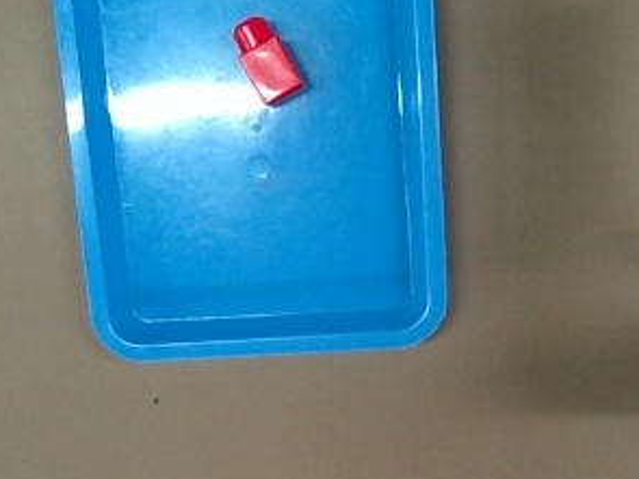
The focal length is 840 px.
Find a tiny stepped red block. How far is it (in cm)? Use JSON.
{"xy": [267, 63], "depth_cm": 58.4}
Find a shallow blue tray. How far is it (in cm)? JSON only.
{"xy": [111, 109], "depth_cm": 62.4}
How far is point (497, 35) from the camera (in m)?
0.597
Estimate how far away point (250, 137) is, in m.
0.622
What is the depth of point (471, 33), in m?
0.598
